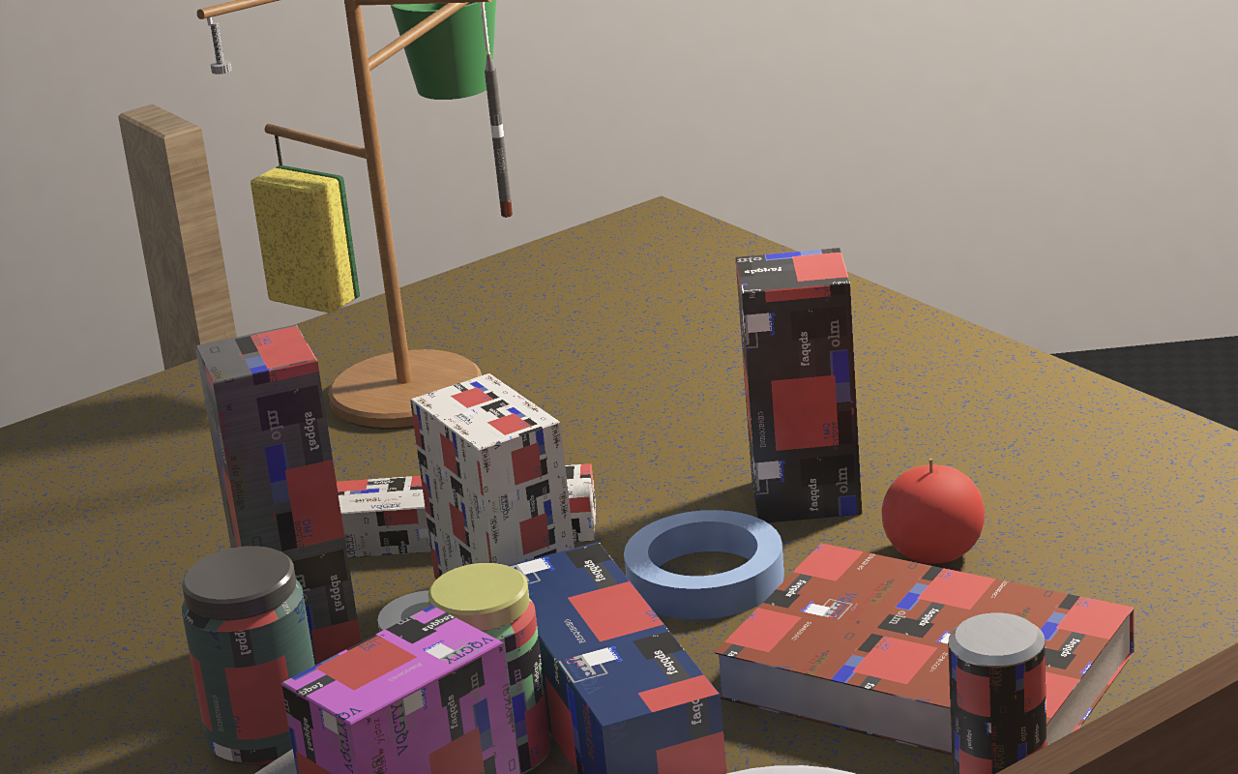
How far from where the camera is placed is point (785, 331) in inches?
68.14

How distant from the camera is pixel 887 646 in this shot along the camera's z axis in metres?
1.568

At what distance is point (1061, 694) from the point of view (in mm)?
1502

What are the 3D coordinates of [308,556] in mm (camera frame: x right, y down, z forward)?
(-204, 111, 1637)

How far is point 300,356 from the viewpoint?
5.223 ft

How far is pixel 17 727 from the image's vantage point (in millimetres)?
1637

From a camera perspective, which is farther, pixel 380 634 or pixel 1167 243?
pixel 1167 243

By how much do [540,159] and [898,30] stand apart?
1.931 feet

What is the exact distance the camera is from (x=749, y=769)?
4.895ft

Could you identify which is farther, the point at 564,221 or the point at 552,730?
the point at 564,221

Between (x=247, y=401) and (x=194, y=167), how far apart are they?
71.23 inches

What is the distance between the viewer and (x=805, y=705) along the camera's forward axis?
61.46 inches

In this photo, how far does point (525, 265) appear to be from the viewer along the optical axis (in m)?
2.269

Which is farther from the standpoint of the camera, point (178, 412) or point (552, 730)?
point (178, 412)

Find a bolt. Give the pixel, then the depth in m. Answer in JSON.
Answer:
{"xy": [220, 63], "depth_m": 1.780}

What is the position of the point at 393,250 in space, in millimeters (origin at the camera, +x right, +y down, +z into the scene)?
(-179, -109, 1983)

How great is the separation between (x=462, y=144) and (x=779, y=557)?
2273mm

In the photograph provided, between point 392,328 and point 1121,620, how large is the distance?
0.692 meters
